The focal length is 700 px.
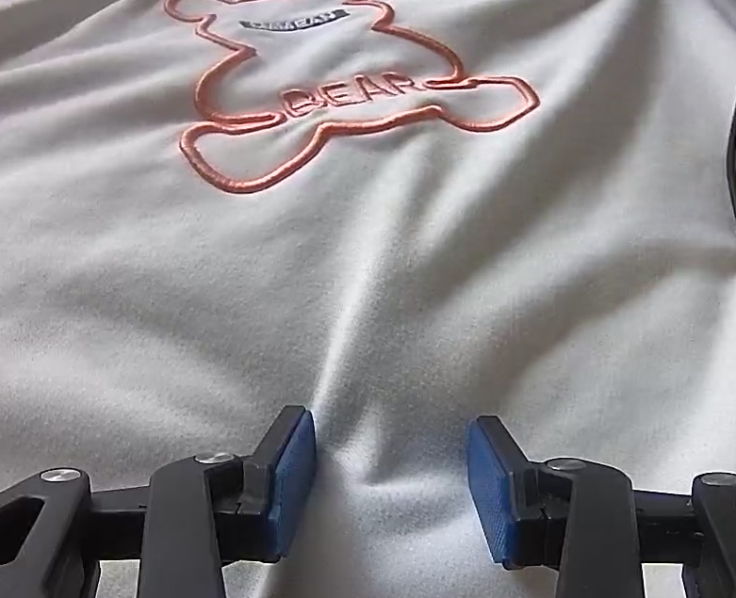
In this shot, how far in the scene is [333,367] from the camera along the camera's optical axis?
6.20 inches

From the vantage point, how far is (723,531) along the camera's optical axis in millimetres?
75

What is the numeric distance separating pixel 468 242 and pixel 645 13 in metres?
0.241

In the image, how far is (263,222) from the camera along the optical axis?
7.68 inches

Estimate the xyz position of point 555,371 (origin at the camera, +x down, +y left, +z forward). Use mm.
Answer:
(18, -46, 168)

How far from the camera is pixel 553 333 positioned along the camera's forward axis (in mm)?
177

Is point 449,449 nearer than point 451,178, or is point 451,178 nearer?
point 449,449

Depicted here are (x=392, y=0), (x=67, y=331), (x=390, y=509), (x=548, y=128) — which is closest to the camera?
(x=390, y=509)

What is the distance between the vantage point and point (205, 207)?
7.78 inches

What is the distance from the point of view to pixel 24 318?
0.158 m

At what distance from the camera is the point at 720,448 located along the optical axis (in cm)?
15.0

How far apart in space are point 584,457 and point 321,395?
0.061m

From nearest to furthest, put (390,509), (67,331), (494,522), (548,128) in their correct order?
1. (494,522)
2. (390,509)
3. (67,331)
4. (548,128)

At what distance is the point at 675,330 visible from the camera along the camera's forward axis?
182mm

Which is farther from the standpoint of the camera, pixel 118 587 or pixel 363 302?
pixel 363 302

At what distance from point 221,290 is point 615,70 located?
0.686 feet

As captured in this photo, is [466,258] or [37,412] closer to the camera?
[37,412]

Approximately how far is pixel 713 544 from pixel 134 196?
0.581 ft

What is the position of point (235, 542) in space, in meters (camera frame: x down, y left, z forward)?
(0.035, 0.019, 0.094)

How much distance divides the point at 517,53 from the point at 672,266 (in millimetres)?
138

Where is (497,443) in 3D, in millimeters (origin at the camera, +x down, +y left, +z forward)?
(26, -23, 121)

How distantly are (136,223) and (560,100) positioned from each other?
162 mm

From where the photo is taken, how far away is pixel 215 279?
0.177 meters
